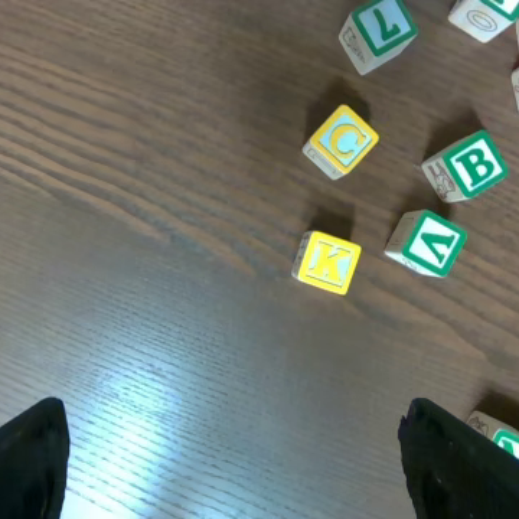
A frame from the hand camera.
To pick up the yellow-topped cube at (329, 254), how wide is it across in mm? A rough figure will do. 33
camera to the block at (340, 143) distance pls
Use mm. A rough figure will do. 268
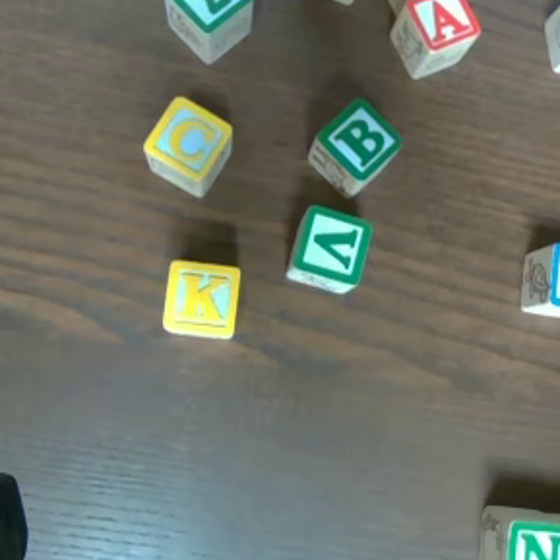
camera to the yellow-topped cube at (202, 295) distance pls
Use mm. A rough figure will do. 269
